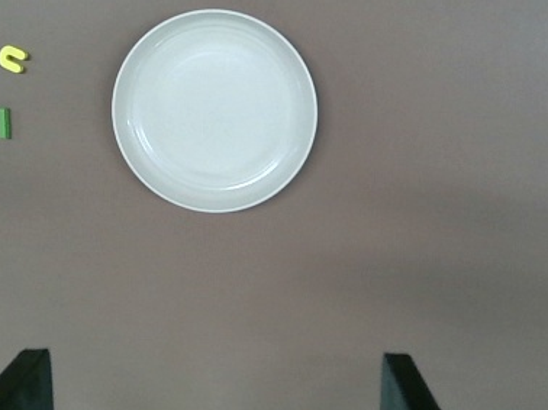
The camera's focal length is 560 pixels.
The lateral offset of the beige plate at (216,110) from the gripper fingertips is 2.7 centimetres to the left.
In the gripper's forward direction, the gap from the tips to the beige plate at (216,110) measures 41.0 centimetres.
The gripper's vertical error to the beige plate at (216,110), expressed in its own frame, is 6.4 centimetres up.
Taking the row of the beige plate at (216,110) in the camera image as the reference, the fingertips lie below it.
